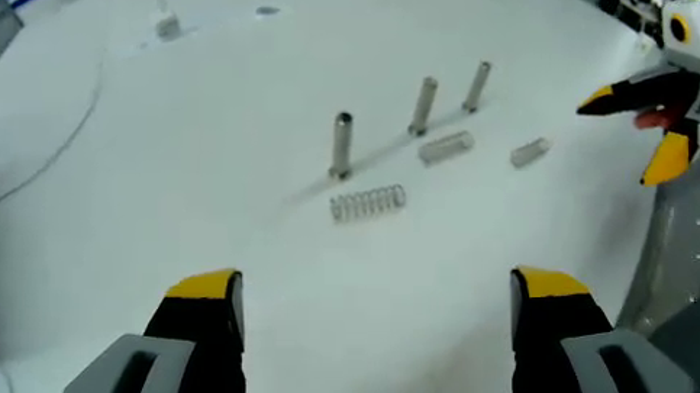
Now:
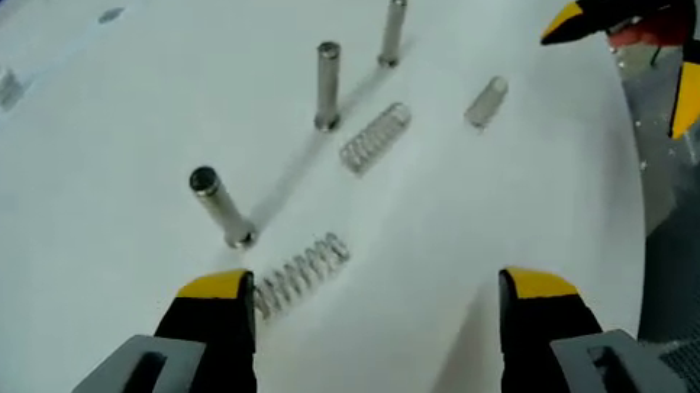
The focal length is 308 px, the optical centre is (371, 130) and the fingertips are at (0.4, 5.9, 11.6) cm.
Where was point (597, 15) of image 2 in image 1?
[624, 97]
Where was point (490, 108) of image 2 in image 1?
[529, 157]
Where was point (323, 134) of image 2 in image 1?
[412, 136]
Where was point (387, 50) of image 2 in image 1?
[470, 99]
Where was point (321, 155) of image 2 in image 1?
[407, 147]
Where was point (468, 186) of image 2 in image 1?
[496, 198]
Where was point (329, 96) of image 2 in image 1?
[422, 114]
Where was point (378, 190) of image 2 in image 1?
[436, 178]
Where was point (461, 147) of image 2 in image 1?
[501, 176]
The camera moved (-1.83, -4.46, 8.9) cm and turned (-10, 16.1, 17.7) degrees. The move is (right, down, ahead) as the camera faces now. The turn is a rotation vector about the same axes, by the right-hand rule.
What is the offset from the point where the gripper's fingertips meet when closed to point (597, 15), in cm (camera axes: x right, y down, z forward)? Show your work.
In image 1: (624, 97)
Lens distortion: too large to triangulate
Depth ~ 18.6 cm
Right of the camera ~ 18.2 cm
Down from the camera ~ -9.3 cm
From the fingertips = (right, down, depth) - fingertips = (18.2, -9.3, 18.6) - (0.4, 5.9, 11.6) = (17.8, -15.2, 7.0) cm
Between the fingers? no
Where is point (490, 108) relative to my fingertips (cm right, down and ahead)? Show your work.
In image 1: (529, 157)
Lens distortion: too large to triangulate
Depth ~ 21.0 cm
Right of the camera ~ 8.6 cm
Down from the camera ~ -1.6 cm
From the fingertips = (right, down, depth) - fingertips = (8.6, -1.6, 21.0) - (0.4, 5.9, 11.6) = (8.2, -7.5, 9.4) cm
Between the fingers? no
